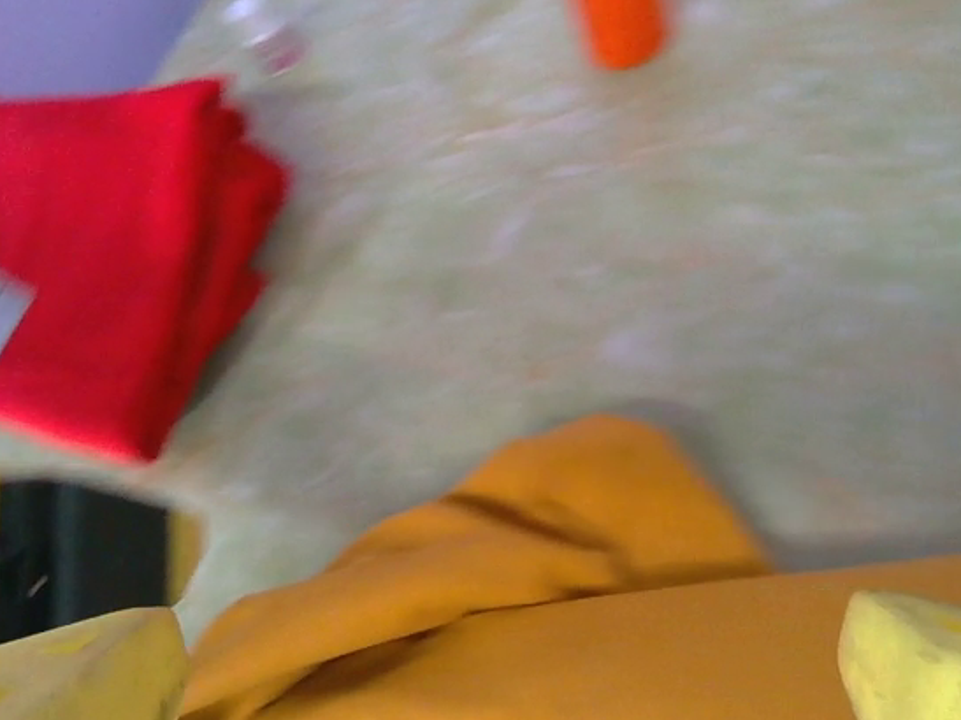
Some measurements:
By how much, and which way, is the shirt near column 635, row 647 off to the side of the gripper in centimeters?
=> That's 4.3 centimetres to the right.
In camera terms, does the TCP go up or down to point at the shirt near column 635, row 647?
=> Move down in the image.
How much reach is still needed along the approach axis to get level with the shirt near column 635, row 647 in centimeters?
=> The shirt near column 635, row 647: 9.6 centimetres.
